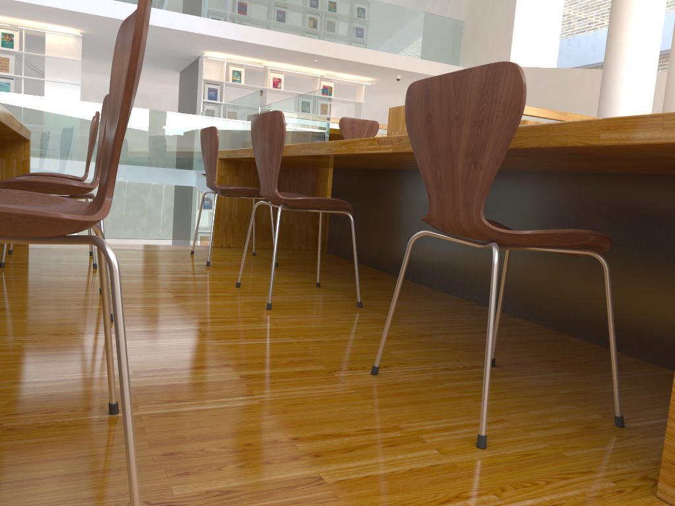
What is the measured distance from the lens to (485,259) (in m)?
2.42

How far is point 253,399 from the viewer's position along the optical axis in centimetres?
121

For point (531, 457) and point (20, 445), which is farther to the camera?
point (531, 457)

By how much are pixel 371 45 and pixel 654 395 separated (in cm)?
848

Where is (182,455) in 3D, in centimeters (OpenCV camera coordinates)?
(-25, 33, 94)

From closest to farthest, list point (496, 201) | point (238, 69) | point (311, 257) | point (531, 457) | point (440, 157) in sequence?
point (531, 457), point (440, 157), point (496, 201), point (311, 257), point (238, 69)

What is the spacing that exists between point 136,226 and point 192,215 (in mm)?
340

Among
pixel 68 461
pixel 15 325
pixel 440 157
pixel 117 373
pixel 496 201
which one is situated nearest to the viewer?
pixel 68 461

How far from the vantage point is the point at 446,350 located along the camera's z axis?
5.56 ft

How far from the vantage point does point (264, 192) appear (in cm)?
224

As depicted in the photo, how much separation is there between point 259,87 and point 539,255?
26.8 feet

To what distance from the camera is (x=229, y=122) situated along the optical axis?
370 centimetres

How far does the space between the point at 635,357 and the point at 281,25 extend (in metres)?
7.80

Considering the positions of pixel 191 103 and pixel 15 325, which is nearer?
pixel 15 325

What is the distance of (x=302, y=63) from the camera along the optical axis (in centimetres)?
938

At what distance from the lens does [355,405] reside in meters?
1.22

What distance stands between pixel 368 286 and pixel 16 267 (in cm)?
152

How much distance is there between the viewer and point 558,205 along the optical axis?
6.80ft

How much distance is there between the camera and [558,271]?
206 centimetres

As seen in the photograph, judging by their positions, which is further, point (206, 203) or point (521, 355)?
point (206, 203)

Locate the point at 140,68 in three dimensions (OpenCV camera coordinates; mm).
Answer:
(-245, -230, 727)

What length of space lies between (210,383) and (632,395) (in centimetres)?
101

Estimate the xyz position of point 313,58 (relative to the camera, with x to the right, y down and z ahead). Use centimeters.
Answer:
(-37, -297, 892)
